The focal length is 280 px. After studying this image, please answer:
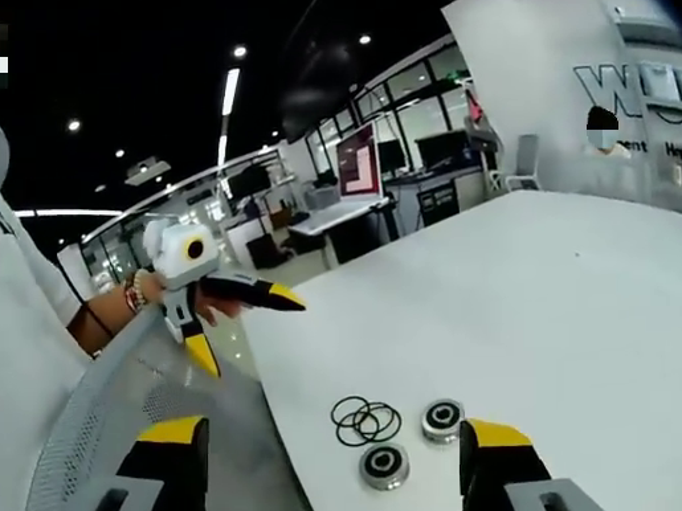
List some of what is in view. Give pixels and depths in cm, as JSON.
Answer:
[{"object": "wheels", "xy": [384, 464], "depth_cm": 17.8}]

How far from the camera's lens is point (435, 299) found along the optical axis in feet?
1.424

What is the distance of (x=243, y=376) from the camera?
1.190ft

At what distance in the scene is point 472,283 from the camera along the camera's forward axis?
44.4 centimetres

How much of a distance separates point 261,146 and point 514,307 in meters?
5.704

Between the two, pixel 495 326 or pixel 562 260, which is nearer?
pixel 495 326

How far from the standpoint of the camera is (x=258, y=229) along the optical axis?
3699 mm

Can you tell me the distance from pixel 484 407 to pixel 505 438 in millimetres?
181

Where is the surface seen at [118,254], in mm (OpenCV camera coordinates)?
(-4017, -137, 3939)

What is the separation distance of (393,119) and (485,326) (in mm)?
4246

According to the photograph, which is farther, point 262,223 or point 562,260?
point 262,223

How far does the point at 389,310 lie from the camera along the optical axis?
448mm

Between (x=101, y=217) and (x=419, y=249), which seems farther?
(x=101, y=217)

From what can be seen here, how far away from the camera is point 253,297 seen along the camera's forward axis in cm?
32.0

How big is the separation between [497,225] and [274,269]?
3.333 metres

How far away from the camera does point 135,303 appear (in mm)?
297

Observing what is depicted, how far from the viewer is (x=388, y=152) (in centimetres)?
270.3

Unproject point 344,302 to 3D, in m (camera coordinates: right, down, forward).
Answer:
(0.008, 0.089, 0.524)
